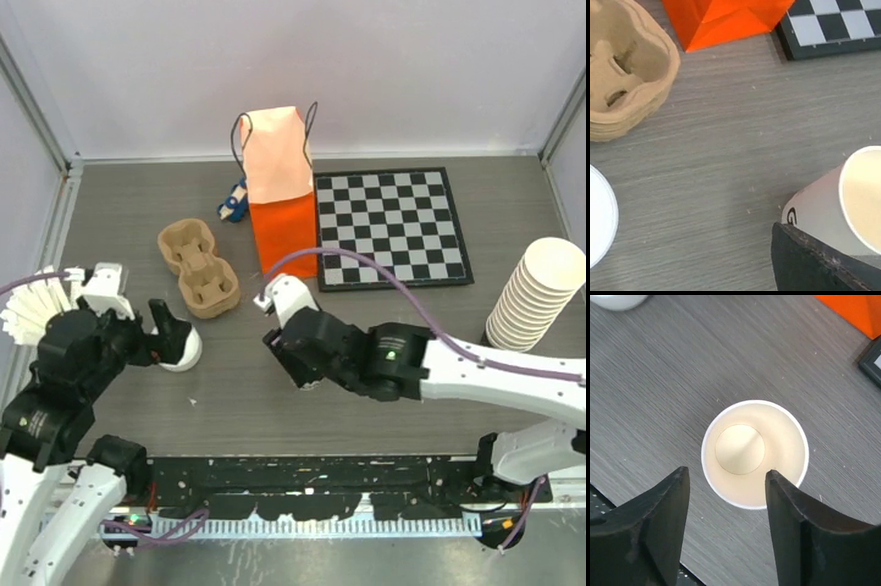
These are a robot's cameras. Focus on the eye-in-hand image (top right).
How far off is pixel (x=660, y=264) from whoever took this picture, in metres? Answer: 0.357 m from the camera.
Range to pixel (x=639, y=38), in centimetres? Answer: About 33.9 cm from the camera.
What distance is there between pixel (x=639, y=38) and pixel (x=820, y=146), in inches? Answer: Around 9.1 in, point to point.
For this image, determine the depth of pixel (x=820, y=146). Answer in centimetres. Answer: That's 47.1 cm.
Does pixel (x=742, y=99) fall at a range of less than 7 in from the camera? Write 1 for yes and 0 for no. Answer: 0
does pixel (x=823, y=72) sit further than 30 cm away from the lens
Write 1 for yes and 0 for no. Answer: 1
